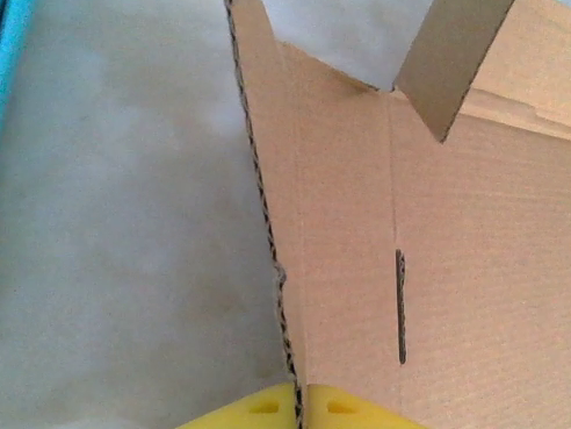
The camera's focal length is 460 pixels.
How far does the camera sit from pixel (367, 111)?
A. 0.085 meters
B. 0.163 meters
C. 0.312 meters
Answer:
B.
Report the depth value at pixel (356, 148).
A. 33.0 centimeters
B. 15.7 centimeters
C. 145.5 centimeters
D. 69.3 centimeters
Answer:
B.
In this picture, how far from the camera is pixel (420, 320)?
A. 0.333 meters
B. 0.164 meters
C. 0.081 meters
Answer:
B.
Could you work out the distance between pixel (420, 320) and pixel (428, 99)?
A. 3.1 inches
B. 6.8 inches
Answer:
A.
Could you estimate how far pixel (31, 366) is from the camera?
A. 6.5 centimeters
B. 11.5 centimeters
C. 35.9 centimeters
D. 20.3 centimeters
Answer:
B.
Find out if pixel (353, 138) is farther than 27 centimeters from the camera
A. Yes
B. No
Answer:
B.
